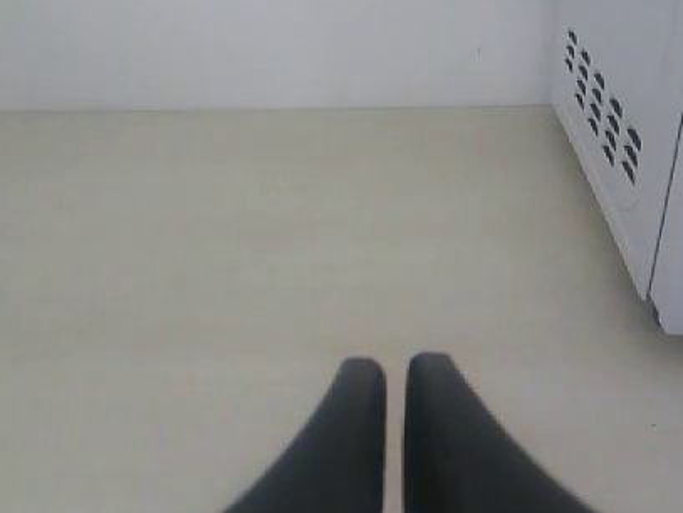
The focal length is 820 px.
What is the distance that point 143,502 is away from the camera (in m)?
0.249

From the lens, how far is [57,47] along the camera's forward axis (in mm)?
469

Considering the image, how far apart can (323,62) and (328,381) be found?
0.762ft

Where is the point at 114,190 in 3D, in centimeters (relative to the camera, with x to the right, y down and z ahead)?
(-11.0, -3.3, 41.1)

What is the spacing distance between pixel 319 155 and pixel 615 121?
159 millimetres

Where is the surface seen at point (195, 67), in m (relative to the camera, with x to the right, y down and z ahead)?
(-0.082, -0.107, 0.470)

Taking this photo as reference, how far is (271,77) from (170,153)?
74mm

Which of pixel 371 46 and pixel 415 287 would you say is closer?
pixel 415 287

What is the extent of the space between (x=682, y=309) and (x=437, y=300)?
0.091 m

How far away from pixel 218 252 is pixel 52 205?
0.096m

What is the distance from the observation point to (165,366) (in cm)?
29.9

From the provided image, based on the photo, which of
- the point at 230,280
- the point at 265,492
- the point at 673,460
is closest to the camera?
the point at 265,492

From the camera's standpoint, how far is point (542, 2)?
0.431m

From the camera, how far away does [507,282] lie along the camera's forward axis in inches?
12.94

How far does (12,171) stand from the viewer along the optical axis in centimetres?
43.4

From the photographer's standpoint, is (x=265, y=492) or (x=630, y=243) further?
(x=630, y=243)

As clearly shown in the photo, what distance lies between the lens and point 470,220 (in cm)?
36.9

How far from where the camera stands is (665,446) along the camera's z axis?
0.253 m

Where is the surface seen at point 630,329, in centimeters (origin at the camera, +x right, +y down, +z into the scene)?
(10.6, 2.7, 29.9)

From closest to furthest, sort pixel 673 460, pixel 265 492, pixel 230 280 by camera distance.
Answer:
pixel 265 492 → pixel 673 460 → pixel 230 280

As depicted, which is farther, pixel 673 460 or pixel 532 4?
pixel 532 4

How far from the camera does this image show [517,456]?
0.086m

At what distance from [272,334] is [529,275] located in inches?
4.17
